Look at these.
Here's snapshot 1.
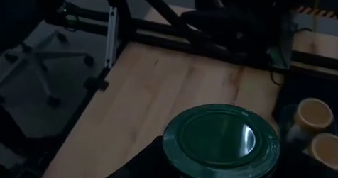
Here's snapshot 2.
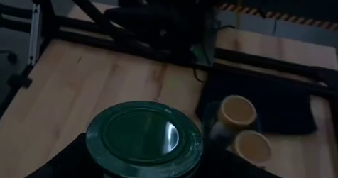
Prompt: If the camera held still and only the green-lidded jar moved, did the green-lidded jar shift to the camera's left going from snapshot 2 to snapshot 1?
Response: No

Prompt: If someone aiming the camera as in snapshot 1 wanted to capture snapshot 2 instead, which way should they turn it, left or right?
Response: Right

